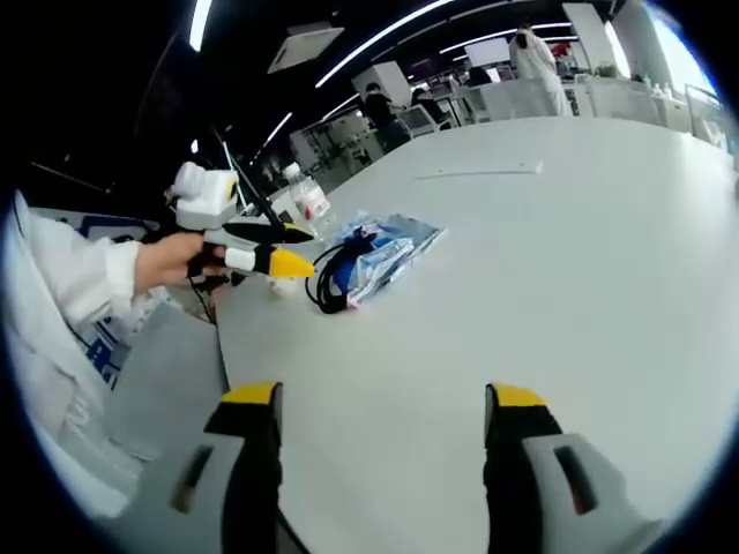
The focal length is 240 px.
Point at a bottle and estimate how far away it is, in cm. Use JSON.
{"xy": [306, 193], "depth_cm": 41.9}
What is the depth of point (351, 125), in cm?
499.5
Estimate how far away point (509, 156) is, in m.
0.430
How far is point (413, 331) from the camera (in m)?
0.223
